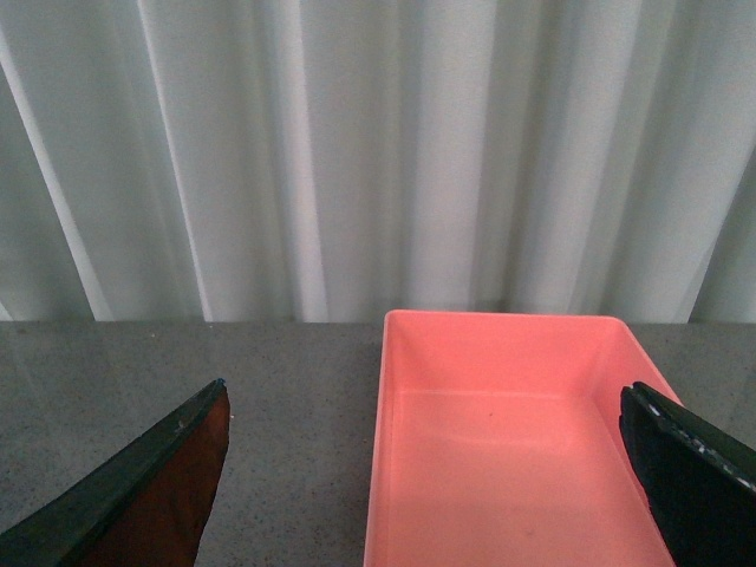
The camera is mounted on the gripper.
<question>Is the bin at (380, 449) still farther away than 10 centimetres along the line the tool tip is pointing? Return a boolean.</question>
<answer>True</answer>
